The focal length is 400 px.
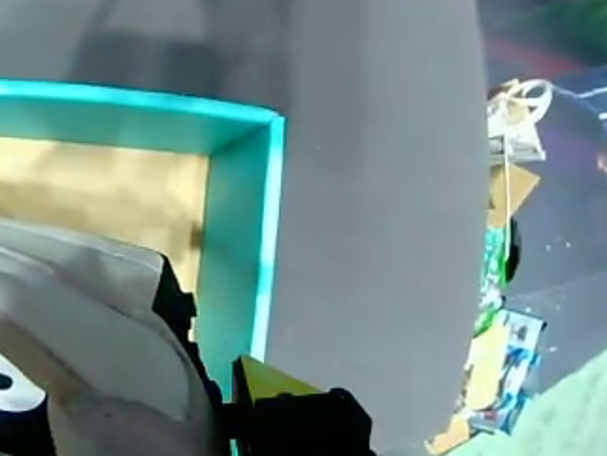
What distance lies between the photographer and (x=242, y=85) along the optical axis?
341 millimetres

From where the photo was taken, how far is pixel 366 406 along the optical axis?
0.433 meters

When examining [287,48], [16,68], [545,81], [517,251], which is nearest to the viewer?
[16,68]

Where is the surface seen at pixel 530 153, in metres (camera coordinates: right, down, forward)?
(0.683, -0.204, 1.030)

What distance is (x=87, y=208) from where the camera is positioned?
282 millimetres

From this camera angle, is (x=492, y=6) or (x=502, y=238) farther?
(x=492, y=6)

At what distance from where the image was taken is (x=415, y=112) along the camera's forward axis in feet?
1.427

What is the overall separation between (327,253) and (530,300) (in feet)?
6.503

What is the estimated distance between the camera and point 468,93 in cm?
47.9

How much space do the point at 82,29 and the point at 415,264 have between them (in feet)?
1.366

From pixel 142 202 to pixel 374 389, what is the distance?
327 mm

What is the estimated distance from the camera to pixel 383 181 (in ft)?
1.367

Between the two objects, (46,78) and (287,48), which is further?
(287,48)

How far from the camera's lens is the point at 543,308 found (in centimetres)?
198.3

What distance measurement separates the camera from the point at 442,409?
1.635 ft

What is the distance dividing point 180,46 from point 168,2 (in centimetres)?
4.6

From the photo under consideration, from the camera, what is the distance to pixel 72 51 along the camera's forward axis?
0.271 m

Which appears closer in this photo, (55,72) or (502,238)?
(55,72)

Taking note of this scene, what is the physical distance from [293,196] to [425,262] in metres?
0.187

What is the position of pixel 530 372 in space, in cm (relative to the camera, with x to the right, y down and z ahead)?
(96.6, 58.4, 138.2)

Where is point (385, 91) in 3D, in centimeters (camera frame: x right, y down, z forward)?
(9.4, -14.6, 41.4)

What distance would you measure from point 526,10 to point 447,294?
2.361 metres

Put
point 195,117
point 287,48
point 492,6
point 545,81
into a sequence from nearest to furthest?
point 195,117
point 287,48
point 545,81
point 492,6
